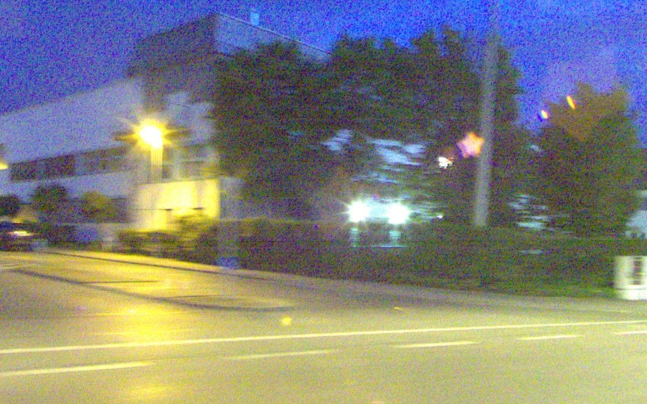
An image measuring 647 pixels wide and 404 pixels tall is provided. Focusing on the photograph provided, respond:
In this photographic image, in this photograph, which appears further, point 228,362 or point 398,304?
point 398,304

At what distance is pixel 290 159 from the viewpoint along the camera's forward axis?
3030 cm

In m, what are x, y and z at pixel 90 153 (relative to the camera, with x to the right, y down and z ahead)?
(-15.89, -3.22, 41.59)

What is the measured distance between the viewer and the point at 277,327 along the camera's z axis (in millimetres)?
11400

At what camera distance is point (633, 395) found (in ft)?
23.9

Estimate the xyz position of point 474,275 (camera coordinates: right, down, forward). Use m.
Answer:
(5.08, 2.46, 21.99)

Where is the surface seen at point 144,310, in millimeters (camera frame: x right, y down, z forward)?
(-3861, 2234, 13024)

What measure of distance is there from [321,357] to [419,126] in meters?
23.6

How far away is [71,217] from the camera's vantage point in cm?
4182

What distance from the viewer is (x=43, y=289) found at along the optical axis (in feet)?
50.3

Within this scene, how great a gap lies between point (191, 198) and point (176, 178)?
1.94m

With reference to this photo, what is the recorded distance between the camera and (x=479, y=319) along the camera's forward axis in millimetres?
14998

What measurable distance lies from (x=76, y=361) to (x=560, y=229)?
2358 cm

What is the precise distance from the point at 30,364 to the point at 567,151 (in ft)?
78.7

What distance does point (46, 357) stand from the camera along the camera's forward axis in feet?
24.4

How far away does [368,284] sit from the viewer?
2259 centimetres

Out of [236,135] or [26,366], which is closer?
[26,366]

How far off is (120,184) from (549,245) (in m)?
26.1

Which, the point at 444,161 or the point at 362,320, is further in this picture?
the point at 444,161

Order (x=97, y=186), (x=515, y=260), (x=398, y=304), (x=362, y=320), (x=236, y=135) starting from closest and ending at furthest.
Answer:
(x=362, y=320) < (x=398, y=304) < (x=515, y=260) < (x=236, y=135) < (x=97, y=186)

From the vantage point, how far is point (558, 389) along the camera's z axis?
740 centimetres

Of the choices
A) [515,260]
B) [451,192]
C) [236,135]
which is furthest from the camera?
[236,135]

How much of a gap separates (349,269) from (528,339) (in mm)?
13116
